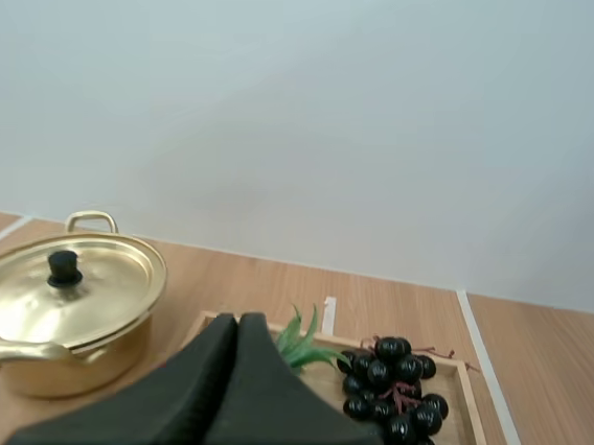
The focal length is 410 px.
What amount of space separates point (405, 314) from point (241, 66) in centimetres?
33.7

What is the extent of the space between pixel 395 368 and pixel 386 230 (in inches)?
8.46

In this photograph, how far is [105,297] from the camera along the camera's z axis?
0.34 m

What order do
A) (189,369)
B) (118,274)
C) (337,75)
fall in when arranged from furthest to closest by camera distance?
(337,75) → (118,274) → (189,369)

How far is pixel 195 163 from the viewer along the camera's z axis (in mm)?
503

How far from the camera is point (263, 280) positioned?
0.51 m

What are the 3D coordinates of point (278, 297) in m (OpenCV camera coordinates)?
(-0.022, 0.089, 0.482)

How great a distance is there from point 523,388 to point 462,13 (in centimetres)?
36.5

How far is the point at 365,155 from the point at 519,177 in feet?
0.56

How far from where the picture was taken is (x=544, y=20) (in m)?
0.38

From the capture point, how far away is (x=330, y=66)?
42.3 cm

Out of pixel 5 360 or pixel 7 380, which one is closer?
pixel 5 360

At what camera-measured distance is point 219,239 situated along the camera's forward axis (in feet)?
1.80

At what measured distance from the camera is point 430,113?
1.418 feet

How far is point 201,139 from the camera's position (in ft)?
1.59

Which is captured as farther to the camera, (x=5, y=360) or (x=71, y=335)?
(x=71, y=335)

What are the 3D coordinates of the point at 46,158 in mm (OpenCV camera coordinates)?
(-336, -86, 532)

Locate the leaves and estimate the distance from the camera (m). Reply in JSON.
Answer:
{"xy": [299, 344], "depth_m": 0.339}
